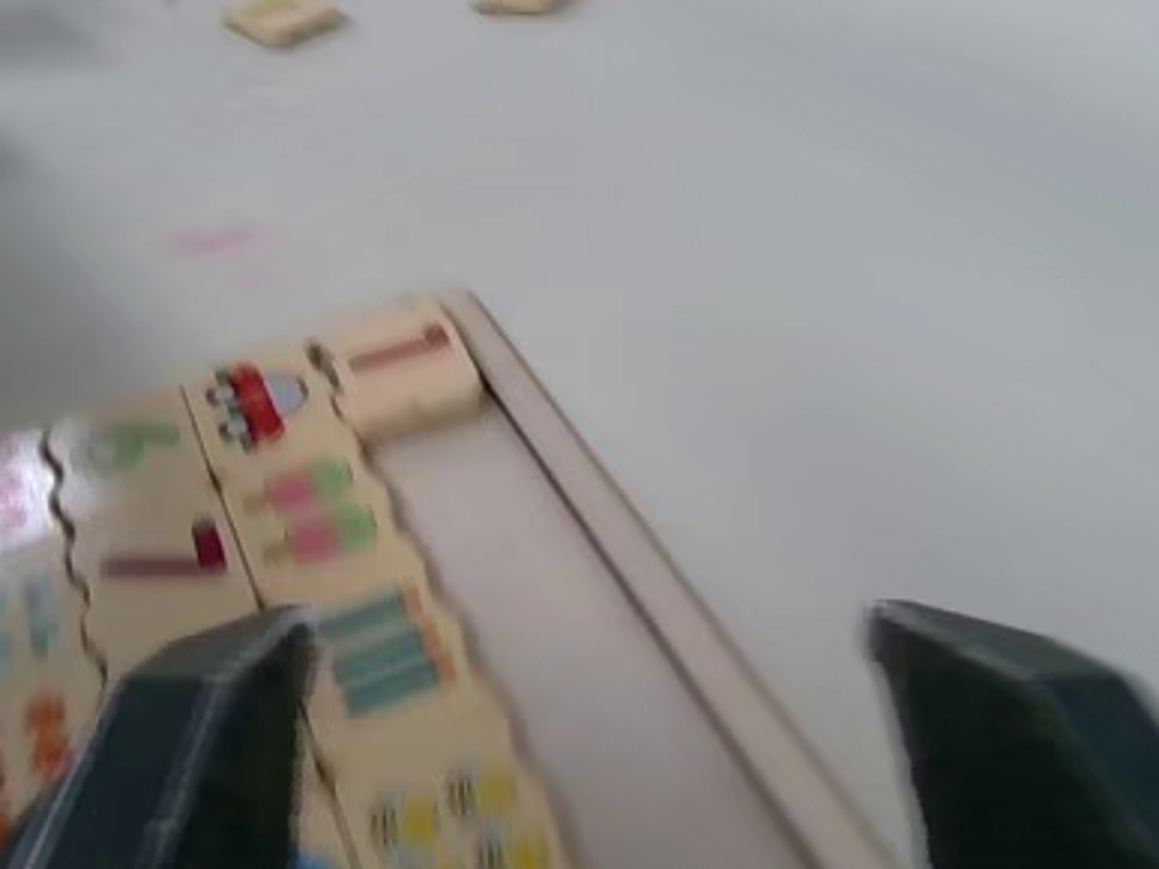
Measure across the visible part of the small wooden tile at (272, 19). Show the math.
Actual size ≈ 3.2 cm
Edges: (238, 31), (332, 0)
Size in pixels = sqrt((332 - 238)^2 + (31 - 0)^2) = 99 px
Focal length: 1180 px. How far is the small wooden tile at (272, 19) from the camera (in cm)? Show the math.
Distance = focal length * actual size / size in pixels = 1180 * 3.2 / 99 = 38.1 cm
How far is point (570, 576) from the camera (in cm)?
19.5
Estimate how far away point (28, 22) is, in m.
0.416
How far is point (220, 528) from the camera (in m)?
0.210
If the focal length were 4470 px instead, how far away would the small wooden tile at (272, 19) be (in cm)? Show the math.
Distance = focal length * actual size / size in pixels = 4470 * 3.2 / 99 = 144.5 cm
